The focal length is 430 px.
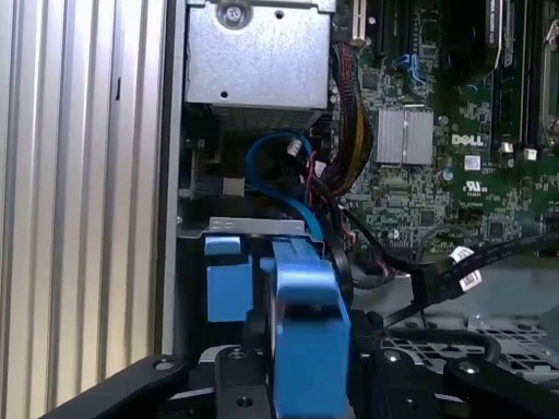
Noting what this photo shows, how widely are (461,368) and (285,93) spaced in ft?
0.416

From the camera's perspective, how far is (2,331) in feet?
1.119

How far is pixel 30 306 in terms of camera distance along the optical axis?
1.116ft

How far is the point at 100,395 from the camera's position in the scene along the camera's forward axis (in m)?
0.092

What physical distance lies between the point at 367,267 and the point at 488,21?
0.192 metres

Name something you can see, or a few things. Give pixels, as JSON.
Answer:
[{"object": "thin blue cable", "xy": [251, 165]}]

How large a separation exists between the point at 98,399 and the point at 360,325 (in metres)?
0.080

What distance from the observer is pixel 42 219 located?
13.32 inches

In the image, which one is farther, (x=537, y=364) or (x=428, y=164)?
(x=428, y=164)

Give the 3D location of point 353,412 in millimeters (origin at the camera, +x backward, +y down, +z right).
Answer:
(-126, 58, 21)

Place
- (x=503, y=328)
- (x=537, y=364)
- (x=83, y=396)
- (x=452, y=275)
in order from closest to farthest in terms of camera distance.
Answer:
(x=83, y=396), (x=452, y=275), (x=537, y=364), (x=503, y=328)

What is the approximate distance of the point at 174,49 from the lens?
0.584ft

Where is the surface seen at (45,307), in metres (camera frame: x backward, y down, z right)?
(-0.341, 0.078, -0.187)

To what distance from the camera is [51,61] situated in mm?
336

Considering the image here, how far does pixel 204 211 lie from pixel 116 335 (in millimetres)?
179

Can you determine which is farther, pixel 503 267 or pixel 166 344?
pixel 503 267

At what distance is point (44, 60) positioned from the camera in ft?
1.100

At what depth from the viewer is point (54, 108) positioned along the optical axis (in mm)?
337
